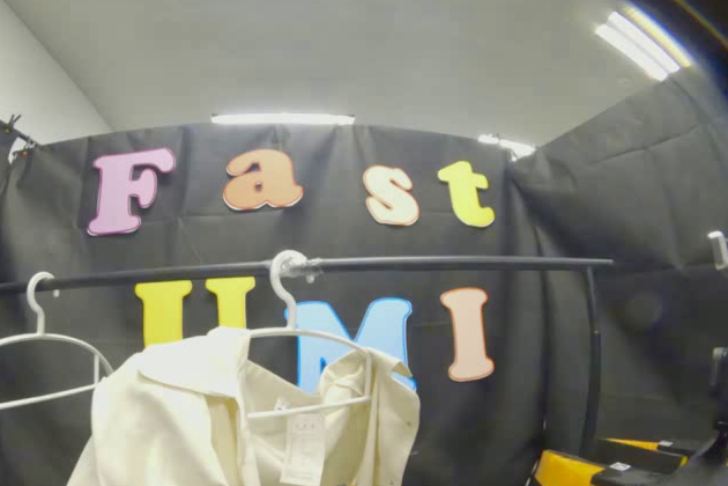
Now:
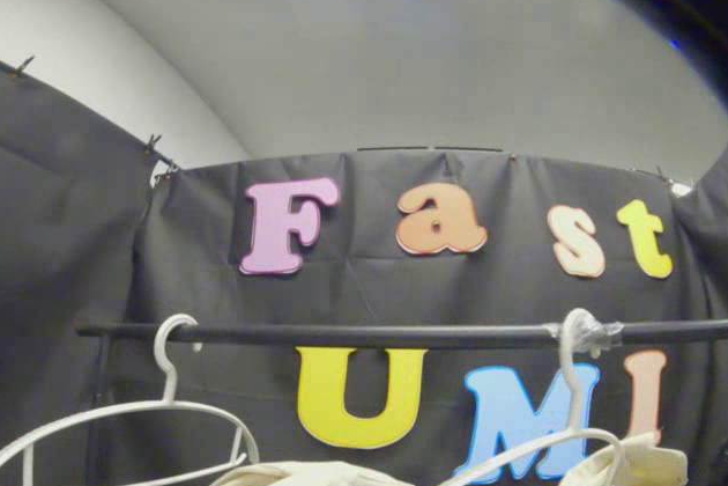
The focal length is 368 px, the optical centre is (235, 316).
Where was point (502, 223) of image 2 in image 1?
[320, 182]
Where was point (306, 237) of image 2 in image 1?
[144, 201]
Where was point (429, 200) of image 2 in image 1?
[254, 164]
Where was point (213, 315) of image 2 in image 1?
[65, 272]
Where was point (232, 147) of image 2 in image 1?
[94, 121]
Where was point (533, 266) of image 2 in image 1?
[347, 218]
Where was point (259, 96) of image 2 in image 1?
[118, 65]
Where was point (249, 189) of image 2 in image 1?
[96, 160]
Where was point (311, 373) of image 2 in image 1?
[153, 316]
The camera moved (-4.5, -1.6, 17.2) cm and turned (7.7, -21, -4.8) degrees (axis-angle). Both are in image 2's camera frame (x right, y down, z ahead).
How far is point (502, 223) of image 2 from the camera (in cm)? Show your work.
Match in image 1: (320, 182)
Lens distortion: too large to triangulate
Estimated depth ≈ 77.7 cm
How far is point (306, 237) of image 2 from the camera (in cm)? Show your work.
Match in image 1: (144, 201)
Lens distortion: too large to triangulate
Estimated depth ≈ 99.5 cm
